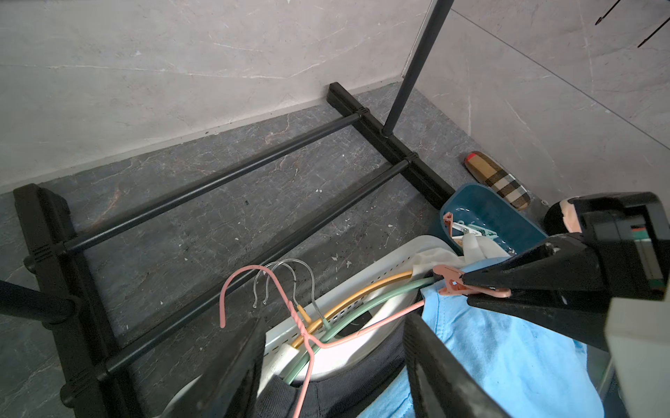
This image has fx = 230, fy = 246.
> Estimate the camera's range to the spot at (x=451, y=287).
I'd estimate 20.2cm.
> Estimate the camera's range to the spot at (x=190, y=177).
I'd estimate 41.3cm.
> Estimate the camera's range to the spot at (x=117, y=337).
I'd estimate 28.2cm.
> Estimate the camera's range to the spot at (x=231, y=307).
I'd estimate 32.2cm.
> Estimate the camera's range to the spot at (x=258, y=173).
I'd estimate 44.7cm.
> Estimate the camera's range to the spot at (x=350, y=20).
I'd estimate 52.5cm.
